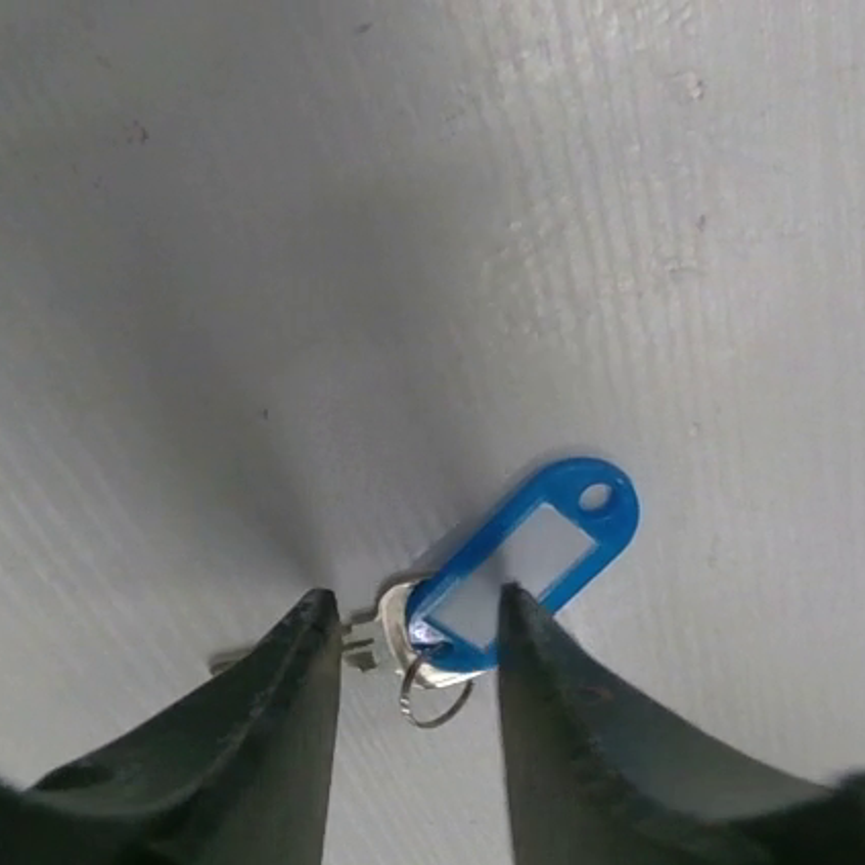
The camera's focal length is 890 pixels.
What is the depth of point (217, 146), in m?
0.117
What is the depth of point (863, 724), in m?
0.187
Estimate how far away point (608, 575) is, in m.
0.161
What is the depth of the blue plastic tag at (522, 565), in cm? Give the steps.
Physical size ≈ 5.0 cm
Opposite edges: (428, 658), (619, 470)
Apparent size = sqrt((619 - 428)^2 + (658 - 470)^2) = 268 px
Depth = focal length * physical size / apparent size = 890 * 5.0 / 268 = 16.6 cm
